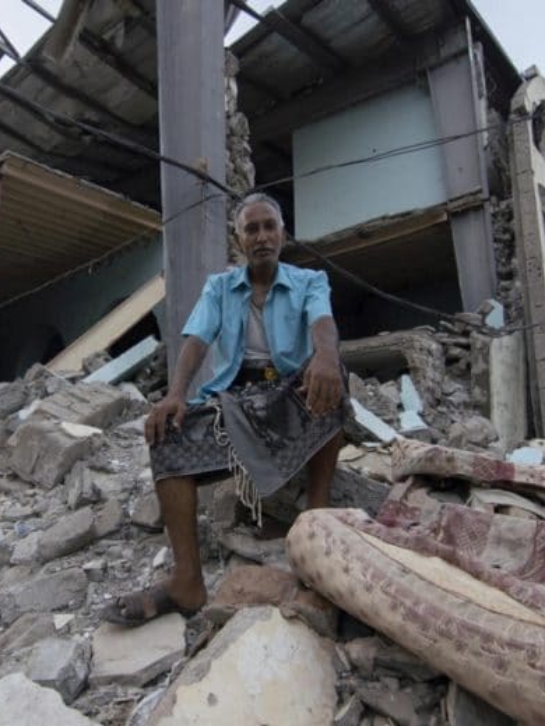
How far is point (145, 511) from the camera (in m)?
2.594
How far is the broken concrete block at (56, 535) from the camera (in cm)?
263.3
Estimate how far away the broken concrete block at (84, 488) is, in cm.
313.9
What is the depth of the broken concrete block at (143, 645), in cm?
174.8
